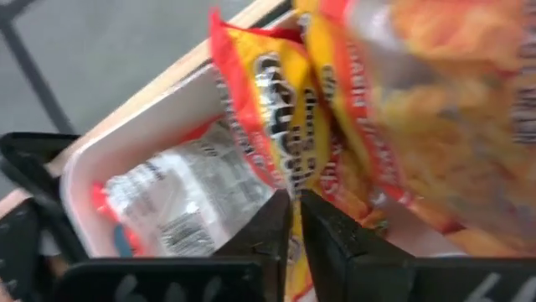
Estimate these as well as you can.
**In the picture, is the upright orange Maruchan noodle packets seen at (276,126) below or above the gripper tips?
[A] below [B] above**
[B] above

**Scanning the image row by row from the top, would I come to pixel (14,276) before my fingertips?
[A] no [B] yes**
[A] no

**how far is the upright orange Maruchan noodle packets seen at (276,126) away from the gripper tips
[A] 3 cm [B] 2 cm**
[A] 3 cm

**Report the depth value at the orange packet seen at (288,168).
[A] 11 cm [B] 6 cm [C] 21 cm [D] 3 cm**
[A] 11 cm

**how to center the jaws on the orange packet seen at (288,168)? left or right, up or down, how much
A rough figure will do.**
Left 0 cm and up 1 cm

